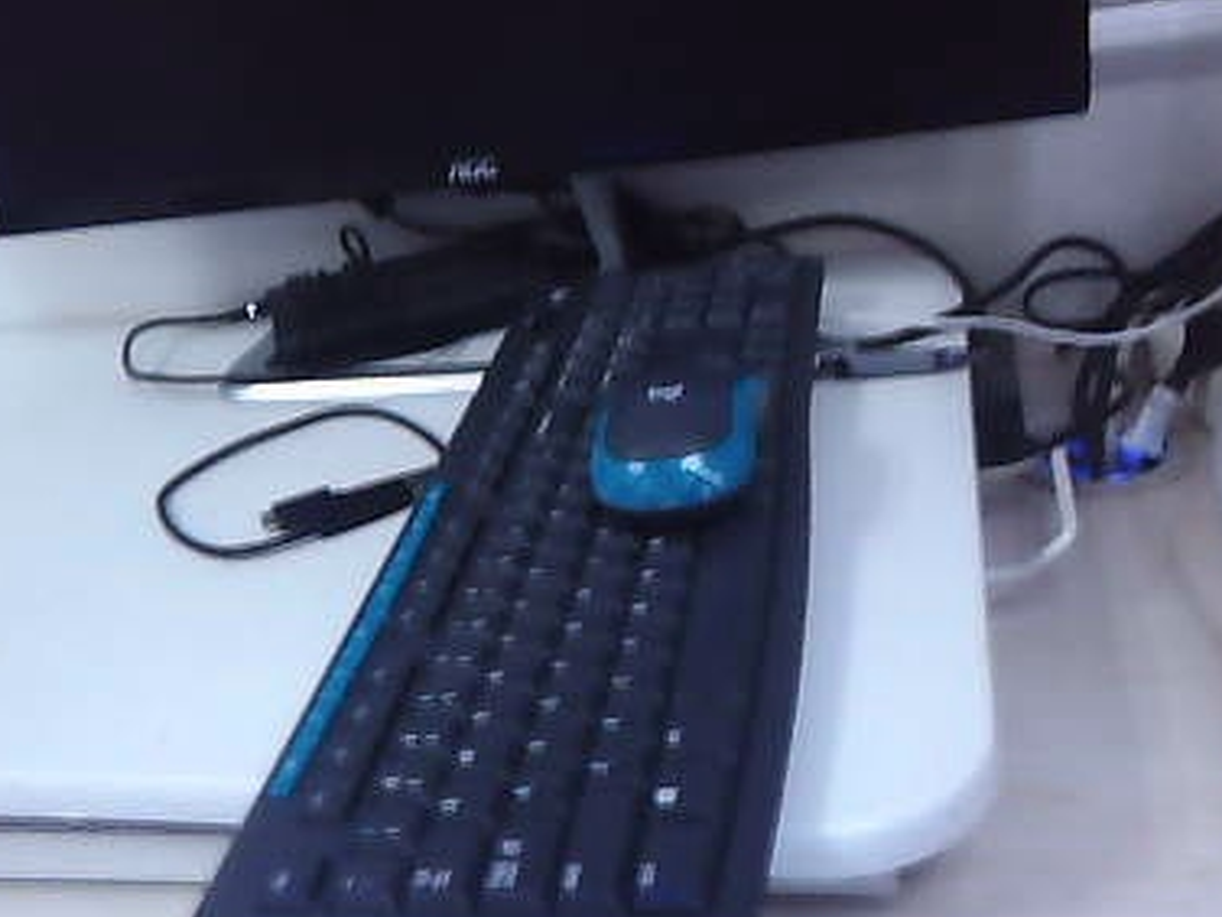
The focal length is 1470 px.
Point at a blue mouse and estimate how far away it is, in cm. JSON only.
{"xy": [677, 427], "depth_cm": 48.1}
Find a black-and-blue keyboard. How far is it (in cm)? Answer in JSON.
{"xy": [534, 759], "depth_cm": 39.7}
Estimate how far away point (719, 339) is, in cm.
61.6
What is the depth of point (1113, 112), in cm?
71.3
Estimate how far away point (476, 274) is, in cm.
76.0
